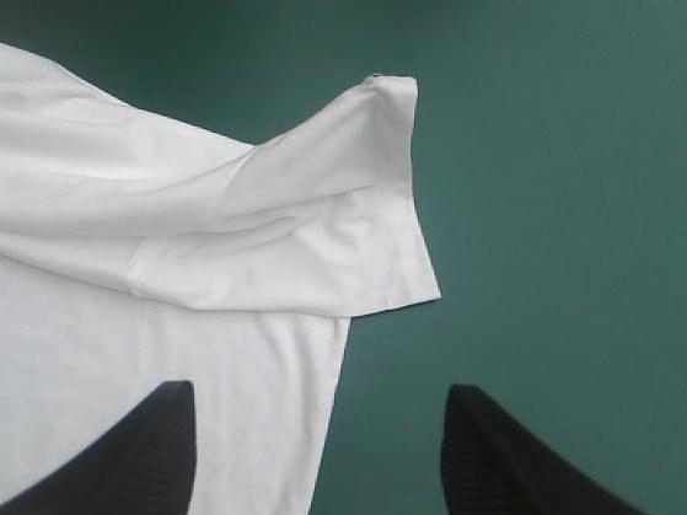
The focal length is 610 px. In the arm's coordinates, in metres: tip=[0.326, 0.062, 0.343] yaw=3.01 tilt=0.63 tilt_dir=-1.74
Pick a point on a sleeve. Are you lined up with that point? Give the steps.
Sleeve: at (327, 209)
Going straight down, the gripper lands at: (297, 429)
Offset right in the picture ≈ 0.017 m
Offset up in the picture ≈ 0.141 m
Picture right, in the arm's axes = (cos(yaw), sin(yaw)) = (cos(3.01), sin(3.01)) = (-0.991, 0.131)
Picture up, in the arm's axes = (-sin(yaw), cos(yaw)) = (-0.131, -0.991)
Move = offset right * picture right + offset up * picture up = 0.017 * (-0.991, 0.131) + 0.141 * (-0.131, -0.991) = (-0.035, -0.138) m
Target = tip + move = (0.326, 0.062) + (-0.035, -0.138) = (0.291, -0.076) m
Distance to move = sqrt((-0.035)^2 + (-0.138)^2) = 0.142 m
Lined up (within 0.02 m)? 0.142 >= 0.02, so no
